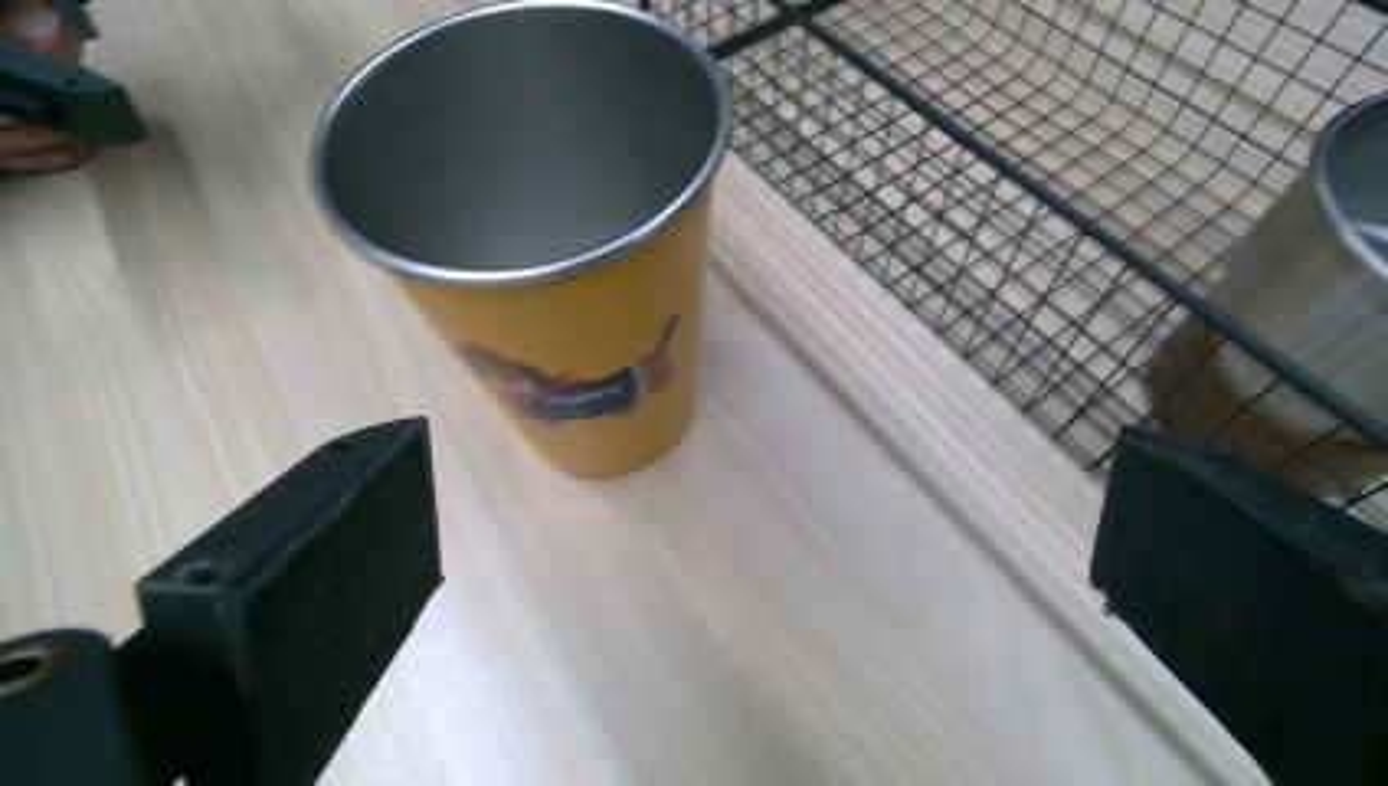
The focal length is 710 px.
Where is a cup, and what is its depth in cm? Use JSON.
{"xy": [522, 139], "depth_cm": 18.8}
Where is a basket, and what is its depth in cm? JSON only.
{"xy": [1039, 152], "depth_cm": 28.8}
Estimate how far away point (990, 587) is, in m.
0.202
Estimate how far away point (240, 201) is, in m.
0.299
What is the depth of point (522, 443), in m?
0.234
